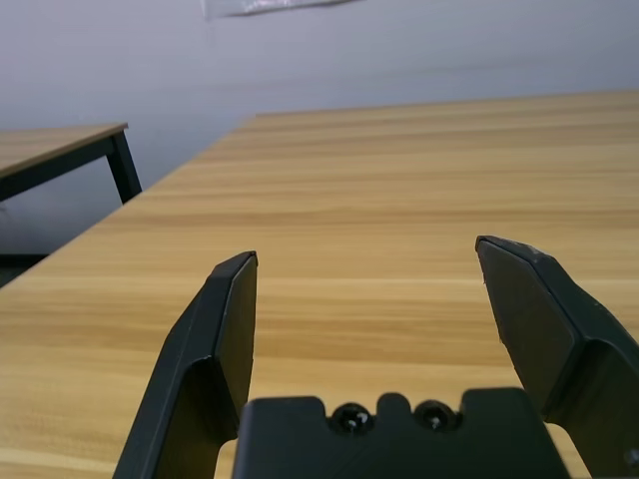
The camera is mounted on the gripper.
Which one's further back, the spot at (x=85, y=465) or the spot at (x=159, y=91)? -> The spot at (x=159, y=91) is further away.
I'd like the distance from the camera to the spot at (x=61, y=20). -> The camera is 1133 mm from the spot at (x=61, y=20).
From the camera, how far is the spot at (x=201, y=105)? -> About 1159 mm.
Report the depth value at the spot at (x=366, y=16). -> Maybe 922 mm.
